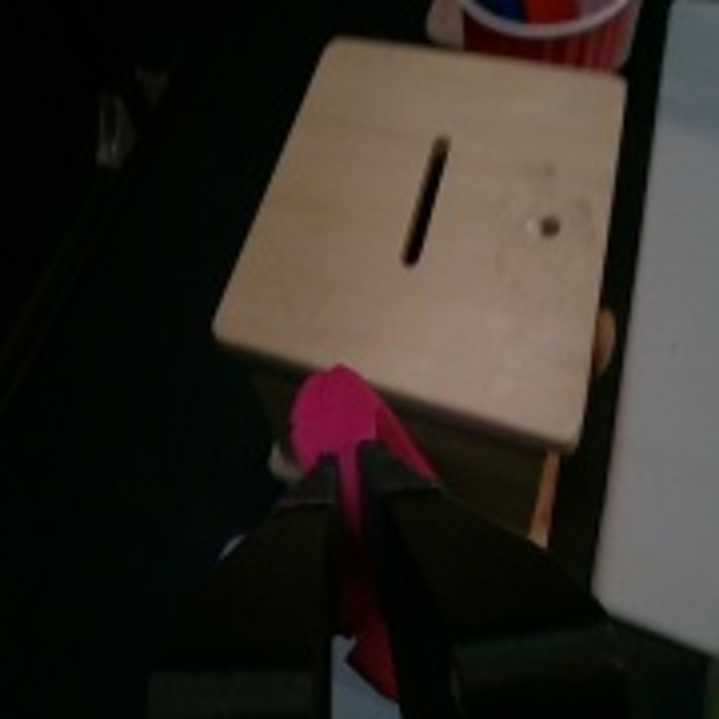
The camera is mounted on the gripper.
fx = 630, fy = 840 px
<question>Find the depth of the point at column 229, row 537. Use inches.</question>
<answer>13.2 inches.</answer>
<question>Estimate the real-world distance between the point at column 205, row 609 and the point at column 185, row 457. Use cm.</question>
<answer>28.6 centimeters.</answer>
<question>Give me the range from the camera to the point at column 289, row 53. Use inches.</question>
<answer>18.6 inches.</answer>
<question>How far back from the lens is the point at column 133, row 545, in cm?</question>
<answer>33.8 centimeters.</answer>
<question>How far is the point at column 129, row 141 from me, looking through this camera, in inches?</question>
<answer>18.3 inches.</answer>
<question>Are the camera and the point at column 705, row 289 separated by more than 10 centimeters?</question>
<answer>Yes.</answer>
